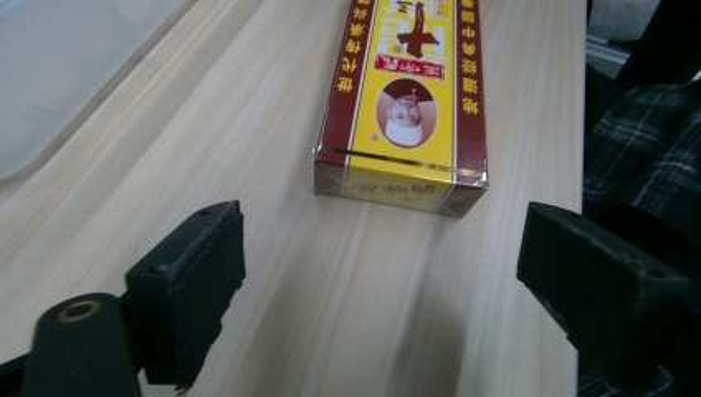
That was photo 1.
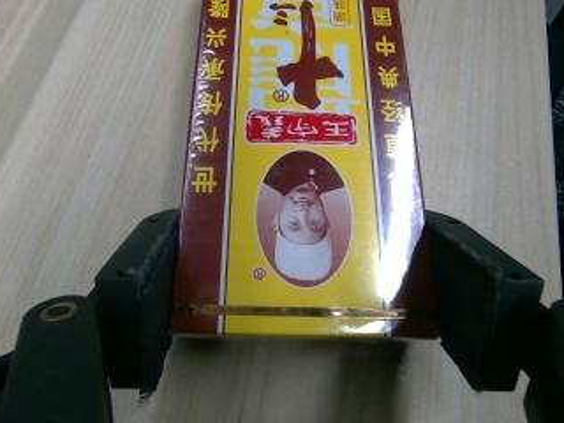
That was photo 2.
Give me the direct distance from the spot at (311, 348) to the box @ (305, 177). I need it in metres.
~0.051 m.
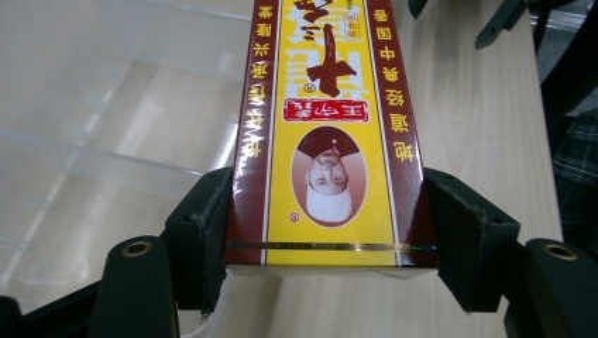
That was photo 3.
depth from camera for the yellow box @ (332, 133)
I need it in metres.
~0.084 m.
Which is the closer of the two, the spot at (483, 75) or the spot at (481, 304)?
The spot at (481, 304).
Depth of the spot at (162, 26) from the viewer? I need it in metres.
~0.208 m.
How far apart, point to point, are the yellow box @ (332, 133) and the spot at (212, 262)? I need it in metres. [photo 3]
~0.045 m.
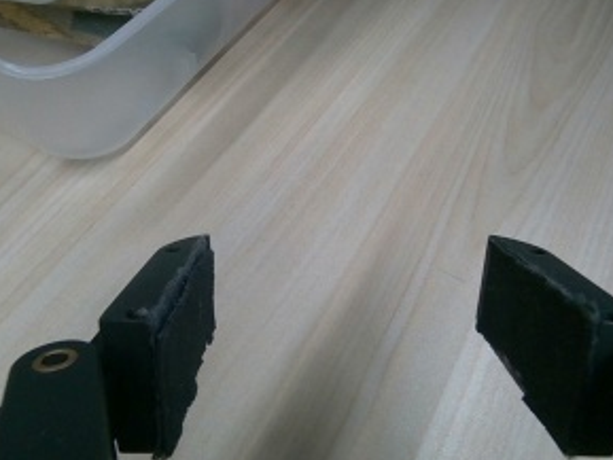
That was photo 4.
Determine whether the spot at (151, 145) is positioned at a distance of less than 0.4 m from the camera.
Yes.
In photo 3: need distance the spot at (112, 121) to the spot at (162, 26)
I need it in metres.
~0.077 m.
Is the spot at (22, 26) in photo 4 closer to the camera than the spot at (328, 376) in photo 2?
No.
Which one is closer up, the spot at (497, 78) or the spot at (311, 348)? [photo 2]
The spot at (311, 348).
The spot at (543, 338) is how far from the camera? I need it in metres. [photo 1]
~0.124 m.
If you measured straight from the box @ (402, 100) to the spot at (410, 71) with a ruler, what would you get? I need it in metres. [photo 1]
~0.015 m.
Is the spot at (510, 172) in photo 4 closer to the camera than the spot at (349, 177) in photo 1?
No.
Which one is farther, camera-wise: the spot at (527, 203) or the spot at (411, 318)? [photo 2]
The spot at (527, 203).
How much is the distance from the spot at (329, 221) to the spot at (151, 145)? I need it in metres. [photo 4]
~0.076 m.
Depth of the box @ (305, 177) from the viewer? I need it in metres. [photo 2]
~0.081 m.
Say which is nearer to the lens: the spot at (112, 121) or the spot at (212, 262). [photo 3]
The spot at (212, 262).
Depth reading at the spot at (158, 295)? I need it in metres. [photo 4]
~0.072 m.
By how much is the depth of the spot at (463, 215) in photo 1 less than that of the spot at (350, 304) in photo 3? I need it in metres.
0.038 m.
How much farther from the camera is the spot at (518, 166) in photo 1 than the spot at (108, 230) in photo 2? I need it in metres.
0.047 m.
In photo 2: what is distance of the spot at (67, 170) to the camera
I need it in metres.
~0.115 m.
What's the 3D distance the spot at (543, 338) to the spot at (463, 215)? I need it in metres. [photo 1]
~0.050 m.
